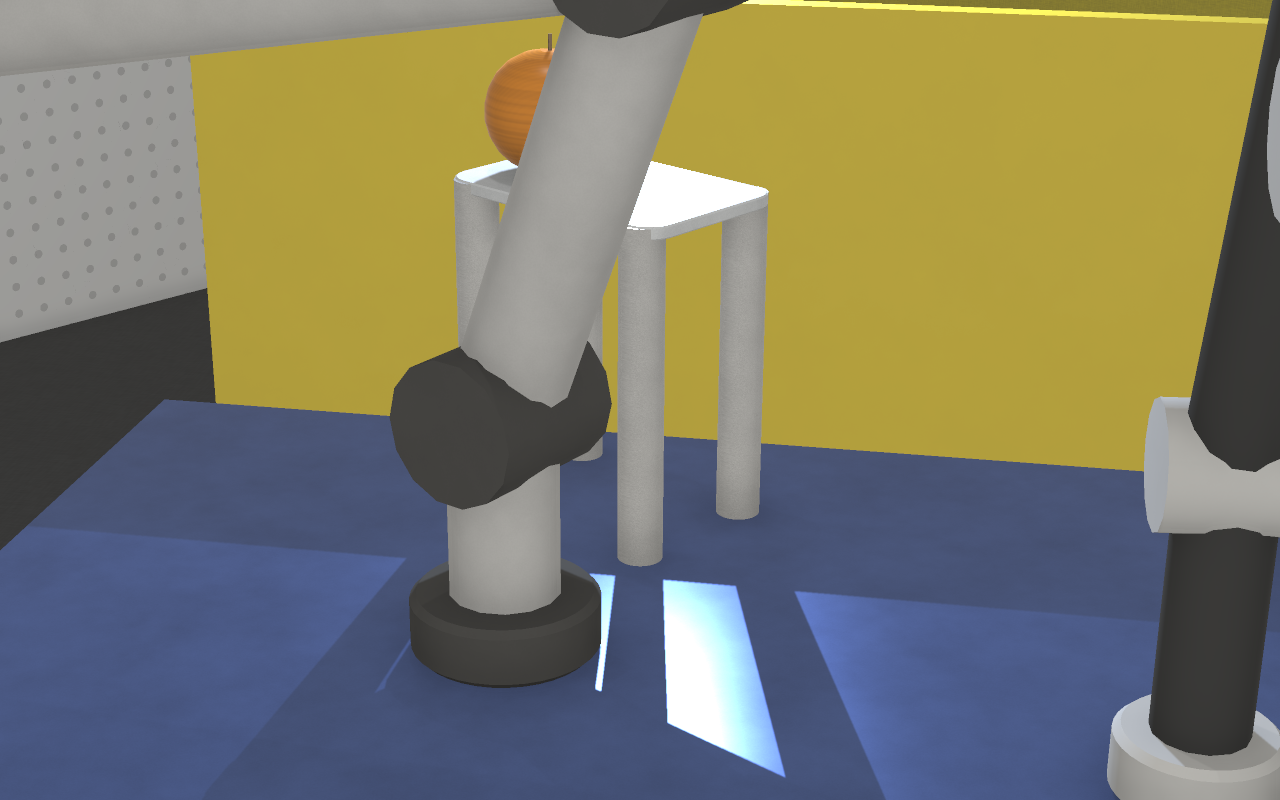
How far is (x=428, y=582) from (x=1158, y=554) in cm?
45.6

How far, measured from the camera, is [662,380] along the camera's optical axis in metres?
1.218

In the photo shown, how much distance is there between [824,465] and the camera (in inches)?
55.16

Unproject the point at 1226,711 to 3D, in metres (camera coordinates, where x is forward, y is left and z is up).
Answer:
(0.977, -0.279, -0.148)

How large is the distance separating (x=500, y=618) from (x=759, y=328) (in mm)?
274

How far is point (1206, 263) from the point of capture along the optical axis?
146.2 centimetres

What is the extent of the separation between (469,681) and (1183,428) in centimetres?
40.7

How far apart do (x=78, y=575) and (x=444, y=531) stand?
0.224 metres

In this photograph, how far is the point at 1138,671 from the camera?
1134mm

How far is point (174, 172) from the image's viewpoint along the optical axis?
13.397 feet

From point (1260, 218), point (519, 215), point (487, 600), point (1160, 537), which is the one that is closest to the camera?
point (1260, 218)

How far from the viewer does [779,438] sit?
5.146 ft

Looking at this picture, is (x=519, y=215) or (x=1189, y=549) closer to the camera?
(x=1189, y=549)

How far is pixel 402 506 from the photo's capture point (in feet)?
4.377

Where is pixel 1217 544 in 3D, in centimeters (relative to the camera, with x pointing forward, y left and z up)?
(94.7, -26.6, -6.7)

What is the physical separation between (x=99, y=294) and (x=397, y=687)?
308.4 cm

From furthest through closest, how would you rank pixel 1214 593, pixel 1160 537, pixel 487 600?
pixel 1160 537 → pixel 487 600 → pixel 1214 593

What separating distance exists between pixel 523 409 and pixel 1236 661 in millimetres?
373

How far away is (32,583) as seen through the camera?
122.7 centimetres

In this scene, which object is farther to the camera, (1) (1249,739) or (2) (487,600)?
(2) (487,600)

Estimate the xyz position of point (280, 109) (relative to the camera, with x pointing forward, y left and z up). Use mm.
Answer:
(1544, 270, 218)

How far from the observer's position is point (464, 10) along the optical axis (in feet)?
3.175

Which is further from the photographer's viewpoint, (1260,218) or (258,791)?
(258,791)
